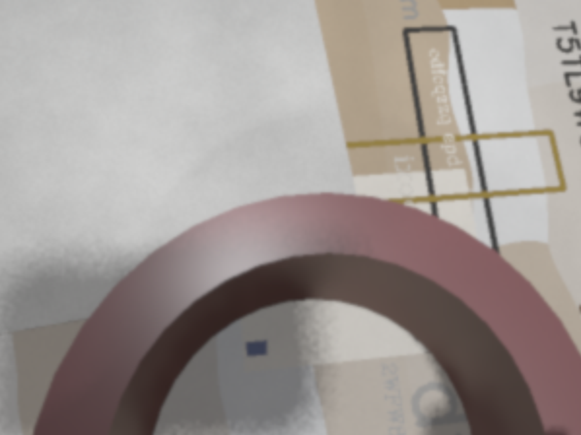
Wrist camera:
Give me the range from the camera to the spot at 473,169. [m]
about 0.187 metres
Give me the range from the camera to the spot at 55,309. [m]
about 0.172 metres
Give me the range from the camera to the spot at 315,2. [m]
about 0.202 metres
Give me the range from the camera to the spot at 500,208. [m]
about 0.184 metres
